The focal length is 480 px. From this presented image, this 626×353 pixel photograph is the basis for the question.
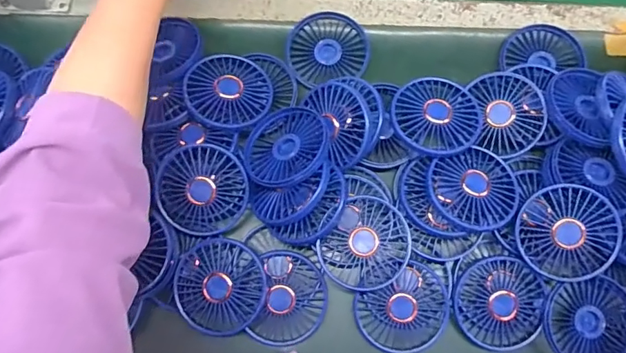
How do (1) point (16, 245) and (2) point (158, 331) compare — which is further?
(2) point (158, 331)

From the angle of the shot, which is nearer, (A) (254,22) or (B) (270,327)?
(B) (270,327)

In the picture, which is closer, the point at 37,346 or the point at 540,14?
the point at 37,346

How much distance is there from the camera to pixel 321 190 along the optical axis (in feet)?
1.438

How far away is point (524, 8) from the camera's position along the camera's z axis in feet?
1.730

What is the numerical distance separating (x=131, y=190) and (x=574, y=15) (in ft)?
1.611

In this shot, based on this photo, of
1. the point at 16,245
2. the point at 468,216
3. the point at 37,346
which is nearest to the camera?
the point at 37,346

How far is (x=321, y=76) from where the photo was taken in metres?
0.515

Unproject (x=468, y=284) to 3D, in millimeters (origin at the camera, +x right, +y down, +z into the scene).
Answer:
(150, 103, 455)

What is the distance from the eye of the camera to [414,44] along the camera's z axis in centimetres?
52.8

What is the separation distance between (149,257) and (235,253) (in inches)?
3.07

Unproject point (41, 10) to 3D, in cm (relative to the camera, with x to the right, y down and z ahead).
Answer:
(-29.5, -18.1, 53.3)

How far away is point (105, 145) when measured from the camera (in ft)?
1.153

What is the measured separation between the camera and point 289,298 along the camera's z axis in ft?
1.481

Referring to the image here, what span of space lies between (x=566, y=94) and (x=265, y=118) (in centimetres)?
29.9

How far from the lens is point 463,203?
444mm

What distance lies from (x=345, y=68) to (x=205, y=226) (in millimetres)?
220

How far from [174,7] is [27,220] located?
328 mm

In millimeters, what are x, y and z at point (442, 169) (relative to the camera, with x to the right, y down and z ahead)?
(124, -7, 458)

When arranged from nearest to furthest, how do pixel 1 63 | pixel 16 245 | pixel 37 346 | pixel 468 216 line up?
pixel 37 346 < pixel 16 245 < pixel 468 216 < pixel 1 63

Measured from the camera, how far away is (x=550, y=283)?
43.8 cm

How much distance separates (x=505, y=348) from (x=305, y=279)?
200 mm

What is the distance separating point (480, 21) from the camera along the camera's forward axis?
52.7 centimetres
